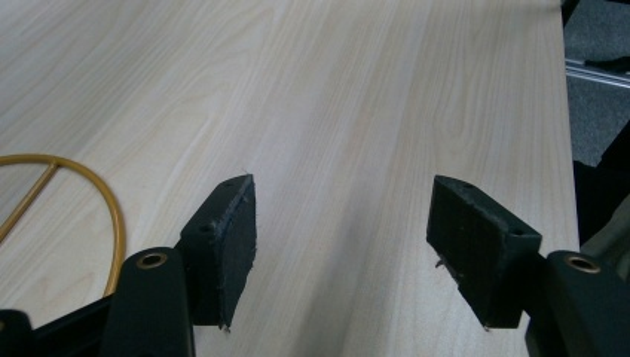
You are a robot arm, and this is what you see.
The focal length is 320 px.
Query: Let me check the distance from the spot at (33, 213) to the spot at (589, 112). Answer in millimetres. Just the number.
Result: 1467
Query: Determine the distance from the spot at (115, 49) to the spot at (132, 48). Answer in millimetres. Just the number.
Result: 14
Query: How far back from the lens is the spot at (39, 30) (millimetres)? Just the number.
Result: 266
